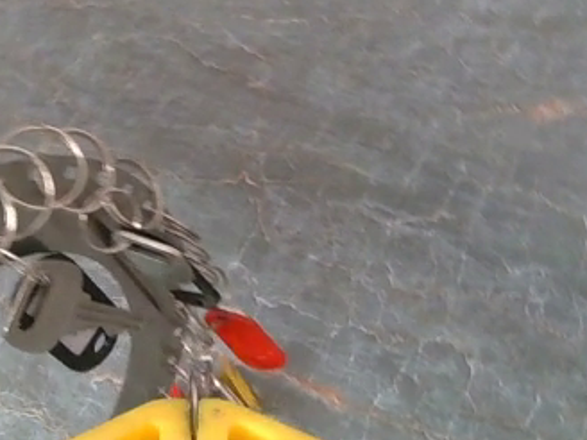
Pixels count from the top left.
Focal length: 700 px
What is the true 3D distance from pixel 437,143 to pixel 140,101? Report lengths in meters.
about 0.19 meters
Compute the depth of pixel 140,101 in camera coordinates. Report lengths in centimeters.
about 44 centimeters
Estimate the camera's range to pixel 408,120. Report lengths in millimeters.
about 365 millimeters
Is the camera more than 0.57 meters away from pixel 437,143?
no
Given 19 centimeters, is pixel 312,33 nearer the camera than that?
no
